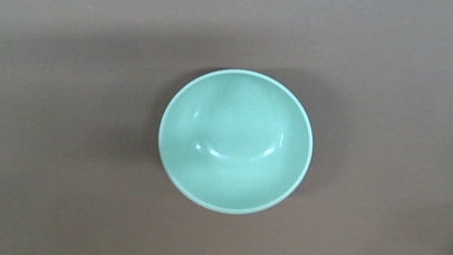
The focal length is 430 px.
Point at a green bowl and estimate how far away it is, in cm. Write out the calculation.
Position in the image: (235, 142)
Edge pixels: (158, 142), (311, 142)
Apparent span = 311 - 158 = 153 px
Physical span ~ 13.8 cm
Depth = focal length * physical span / apparent span = 430 * 13.8 / 153 = 38.8 cm
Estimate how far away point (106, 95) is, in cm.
42.5
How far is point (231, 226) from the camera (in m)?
0.46
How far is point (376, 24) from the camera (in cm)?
38.3
